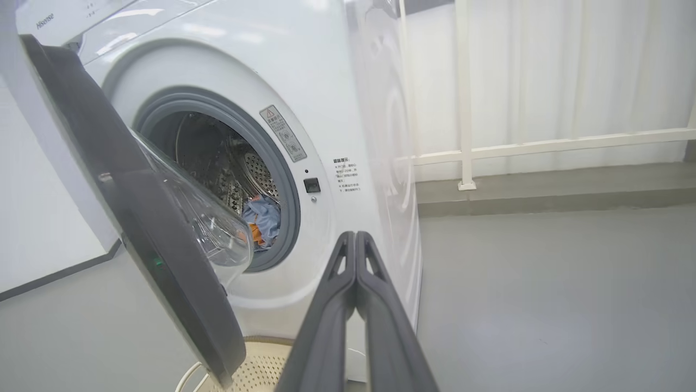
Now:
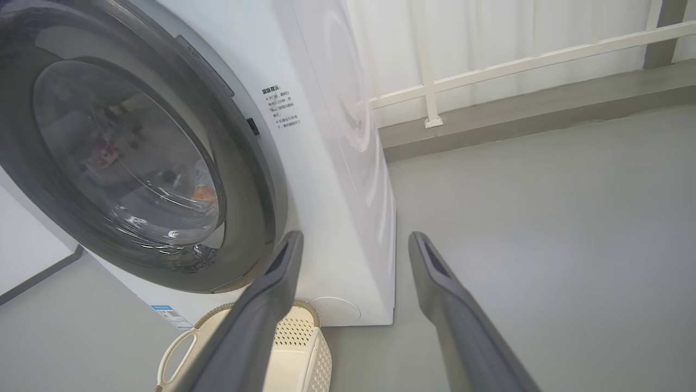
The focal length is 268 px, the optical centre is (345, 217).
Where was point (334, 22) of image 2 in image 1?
[395, 100]
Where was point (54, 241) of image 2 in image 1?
[93, 239]
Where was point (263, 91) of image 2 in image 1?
[334, 161]
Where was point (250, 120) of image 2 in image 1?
[315, 179]
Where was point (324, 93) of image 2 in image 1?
[382, 164]
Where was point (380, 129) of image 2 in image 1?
[416, 184]
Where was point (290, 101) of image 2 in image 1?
[355, 172]
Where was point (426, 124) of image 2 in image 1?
[460, 186]
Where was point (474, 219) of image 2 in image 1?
[501, 290]
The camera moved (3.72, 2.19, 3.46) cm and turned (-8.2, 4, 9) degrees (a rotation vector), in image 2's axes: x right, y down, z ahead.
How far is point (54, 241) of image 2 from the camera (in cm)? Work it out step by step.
Match in image 1: (93, 239)
Lens distortion: too large to triangulate
Depth ≈ 135.4 cm
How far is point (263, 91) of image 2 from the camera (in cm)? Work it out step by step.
Match in image 1: (334, 161)
Lens distortion: small
Corrected for the turn = (334, 161) rotated by (8.2, -4, -9) degrees = (302, 123)
Shift in x = 302 − 263 = 39 px
Pixels from centre = 302 − 345 = -43 px
Depth = (focal length × move right − pixels from centre × move ahead) / shift = (268 × 3.72 − (-43) × 3.46) / 39 = (996.96 − (-148.78)) / 39 = 1145.74 / 39 = 29.4 cm
